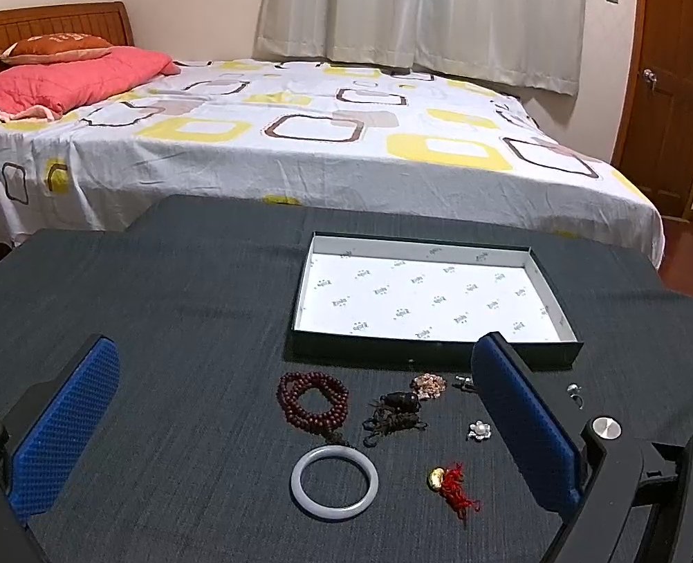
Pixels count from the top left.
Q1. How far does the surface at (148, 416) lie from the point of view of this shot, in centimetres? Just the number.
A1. 34.9

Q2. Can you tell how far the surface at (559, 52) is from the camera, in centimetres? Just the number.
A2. 173.5

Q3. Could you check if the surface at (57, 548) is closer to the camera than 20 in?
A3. yes

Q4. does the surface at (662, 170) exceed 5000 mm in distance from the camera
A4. no

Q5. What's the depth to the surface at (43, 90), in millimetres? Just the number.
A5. 963

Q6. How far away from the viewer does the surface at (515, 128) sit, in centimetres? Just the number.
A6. 117.1

